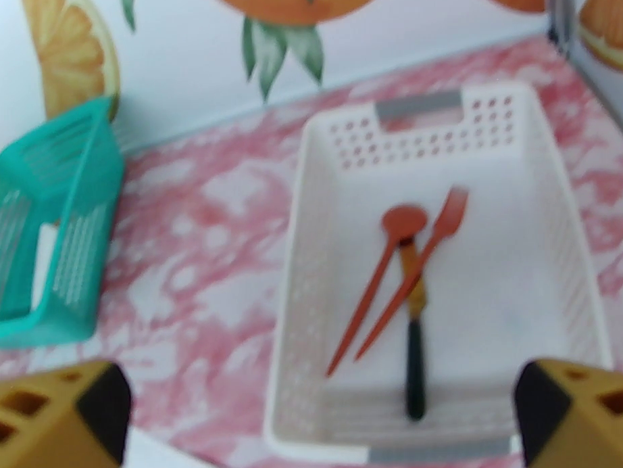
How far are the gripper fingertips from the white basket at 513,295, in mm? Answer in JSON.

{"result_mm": 284}

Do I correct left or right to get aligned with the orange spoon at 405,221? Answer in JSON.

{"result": "right"}

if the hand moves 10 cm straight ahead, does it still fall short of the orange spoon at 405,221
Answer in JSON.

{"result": true}

